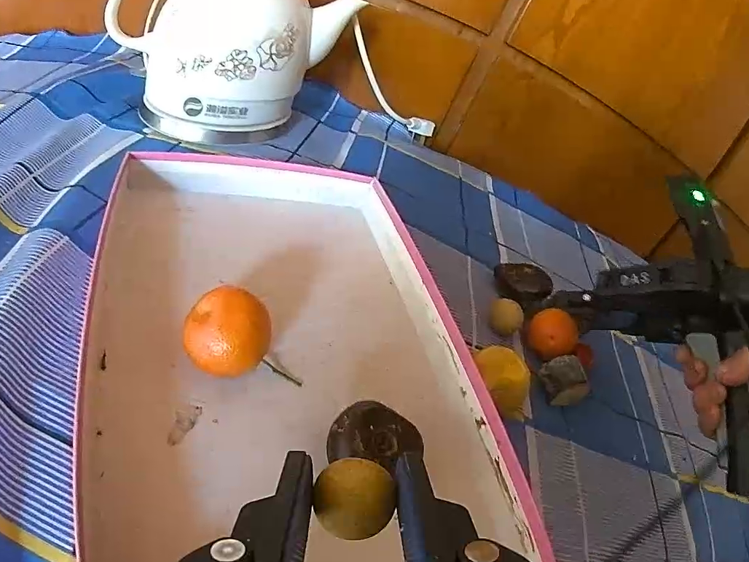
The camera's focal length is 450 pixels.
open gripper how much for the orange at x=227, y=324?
4.0 cm.
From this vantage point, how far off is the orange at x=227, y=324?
19.0 cm.
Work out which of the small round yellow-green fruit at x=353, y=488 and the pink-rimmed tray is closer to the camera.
The small round yellow-green fruit.
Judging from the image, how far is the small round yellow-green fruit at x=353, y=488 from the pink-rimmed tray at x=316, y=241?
22.6 cm.
